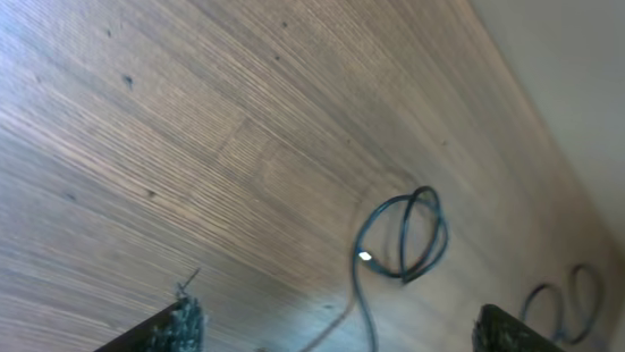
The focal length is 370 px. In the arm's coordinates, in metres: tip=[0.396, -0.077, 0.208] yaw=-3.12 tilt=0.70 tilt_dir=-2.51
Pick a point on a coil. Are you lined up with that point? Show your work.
Coil: pixel (357, 273)
Where the gripper would land if it went straight down: (176, 213)
Error right in the image ≈ 0.174 m
Error up in the image ≈ -0.075 m
Image right, in the arm's axes = (cos(yaw), sin(yaw)) = (cos(-3.12), sin(-3.12)) = (-1.000, -0.022)
Image up, in the arm's axes = (-sin(yaw), cos(yaw)) = (0.022, -1.000)
Move = error right · image right + error up · image up = 0.174 · (-1.000, -0.022) + (-0.075) · (0.022, -1.000) = (-0.176, 0.071) m
New position = tip + move = (0.396, -0.077) + (-0.176, 0.071) = (0.220, -0.006) m
Distance to move = √((-0.176)² + 0.071²) = 0.190 m
Lined up (within 0.02 m)? 0.190 ≥ 0.02, so no
